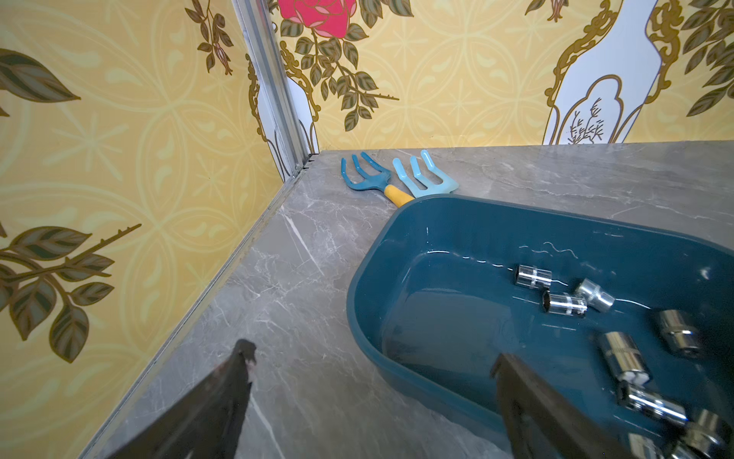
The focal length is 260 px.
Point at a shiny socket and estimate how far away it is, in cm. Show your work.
Pixel: (620, 351)
Opposite edges: (608, 366), (639, 351)
Size in pixels = √((639 − 608)² + (366 − 351)²) = 34 px
Real size ≈ 2.2 cm
Distance from the camera = focal length × real size ÷ size in pixels = 260 × 2.2 ÷ 34 = 16.8 cm
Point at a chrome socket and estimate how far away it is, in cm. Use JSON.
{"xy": [600, 300], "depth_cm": 20.6}
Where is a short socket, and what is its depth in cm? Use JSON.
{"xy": [531, 278], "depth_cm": 22.7}
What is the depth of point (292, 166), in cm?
54.0
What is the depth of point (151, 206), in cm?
27.9
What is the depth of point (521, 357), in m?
0.20
